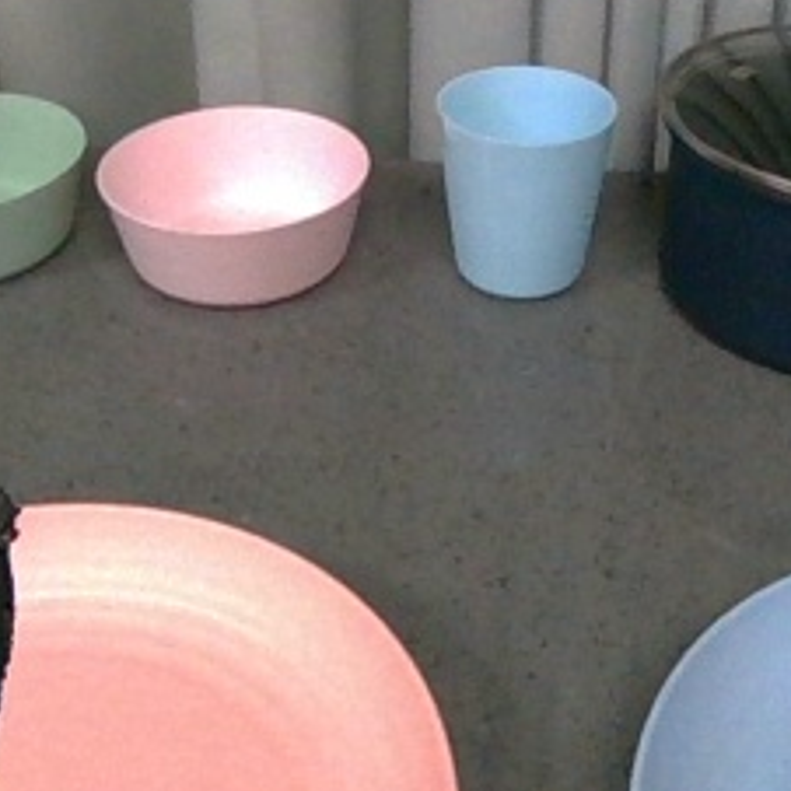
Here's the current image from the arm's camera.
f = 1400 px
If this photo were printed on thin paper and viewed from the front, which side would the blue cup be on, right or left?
right

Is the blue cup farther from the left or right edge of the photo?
left

